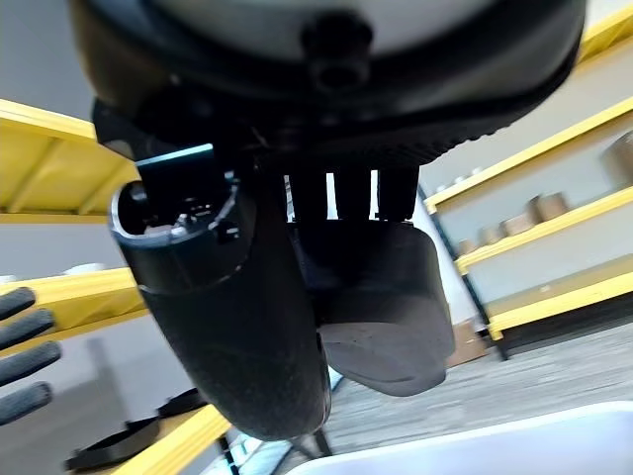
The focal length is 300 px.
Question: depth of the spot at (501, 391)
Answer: 124.5 centimeters

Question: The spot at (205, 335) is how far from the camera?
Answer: 6.6 centimeters

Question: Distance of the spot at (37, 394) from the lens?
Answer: 19.6 centimeters

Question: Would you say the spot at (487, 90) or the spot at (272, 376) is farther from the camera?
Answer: the spot at (272, 376)

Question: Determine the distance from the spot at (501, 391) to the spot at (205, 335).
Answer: 155.4 centimeters

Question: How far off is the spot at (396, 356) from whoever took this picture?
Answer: 9.6 centimeters

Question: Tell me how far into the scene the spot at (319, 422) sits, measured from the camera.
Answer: 9.2 centimeters

